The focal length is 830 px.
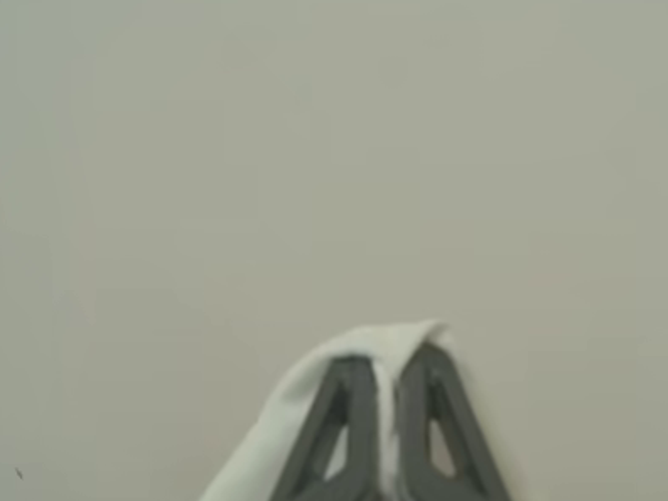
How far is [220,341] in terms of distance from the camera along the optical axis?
499mm

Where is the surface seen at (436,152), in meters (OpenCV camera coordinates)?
(0.052, -0.049, 0.422)

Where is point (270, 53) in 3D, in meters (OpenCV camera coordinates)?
(-0.030, -0.098, 0.438)

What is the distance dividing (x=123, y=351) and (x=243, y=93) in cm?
18.0

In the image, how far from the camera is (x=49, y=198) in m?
0.50

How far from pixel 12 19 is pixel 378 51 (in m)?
0.20

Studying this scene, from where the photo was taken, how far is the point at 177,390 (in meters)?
0.52

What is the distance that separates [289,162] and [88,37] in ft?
0.41

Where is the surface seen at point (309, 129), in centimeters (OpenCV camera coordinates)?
(-1.2, -6.1, 44.0)

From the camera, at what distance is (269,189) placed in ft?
1.50

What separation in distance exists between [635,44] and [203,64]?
0.21 m

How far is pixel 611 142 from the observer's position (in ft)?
1.30

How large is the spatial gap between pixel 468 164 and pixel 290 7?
4.56 inches

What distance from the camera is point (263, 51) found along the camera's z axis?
43.8 cm

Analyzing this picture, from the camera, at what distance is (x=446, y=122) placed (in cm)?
41.7

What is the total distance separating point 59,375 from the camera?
1.765 feet

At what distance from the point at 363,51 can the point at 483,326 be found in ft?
0.51

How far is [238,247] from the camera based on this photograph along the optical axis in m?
0.47
